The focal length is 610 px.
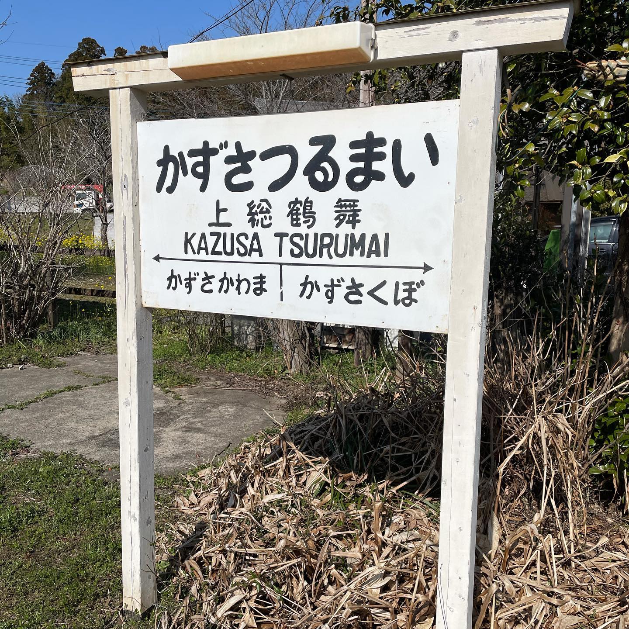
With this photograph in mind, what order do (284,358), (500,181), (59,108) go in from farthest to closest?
(59,108) → (284,358) → (500,181)

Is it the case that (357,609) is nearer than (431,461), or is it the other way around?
(357,609)

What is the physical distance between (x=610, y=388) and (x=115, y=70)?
8.96 feet

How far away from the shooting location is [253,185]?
7.72ft

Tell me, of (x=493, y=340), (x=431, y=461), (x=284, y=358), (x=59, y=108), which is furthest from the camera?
(x=59, y=108)

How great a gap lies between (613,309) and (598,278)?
22 centimetres

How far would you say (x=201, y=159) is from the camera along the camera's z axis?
8.07 feet

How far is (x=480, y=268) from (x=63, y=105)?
83.8ft

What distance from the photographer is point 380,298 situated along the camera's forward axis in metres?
2.11

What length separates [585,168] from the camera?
9.25 feet

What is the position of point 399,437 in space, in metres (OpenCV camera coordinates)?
(0.49, 0.70, 3.44)

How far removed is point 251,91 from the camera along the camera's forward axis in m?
7.10

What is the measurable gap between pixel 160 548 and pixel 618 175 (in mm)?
2869

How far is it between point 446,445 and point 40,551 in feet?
7.82

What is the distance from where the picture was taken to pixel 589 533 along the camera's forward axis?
290 cm

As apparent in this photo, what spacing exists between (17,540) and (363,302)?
2507 mm

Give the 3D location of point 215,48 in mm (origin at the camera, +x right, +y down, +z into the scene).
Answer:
(-362, -975, 2217)

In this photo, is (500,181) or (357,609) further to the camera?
(500,181)

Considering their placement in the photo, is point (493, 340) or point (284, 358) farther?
point (284, 358)

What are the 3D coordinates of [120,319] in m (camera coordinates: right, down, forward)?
(-0.87, 0.02, 2.70)

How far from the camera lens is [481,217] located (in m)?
1.94

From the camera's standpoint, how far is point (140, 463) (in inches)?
106

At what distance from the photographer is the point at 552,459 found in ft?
9.77
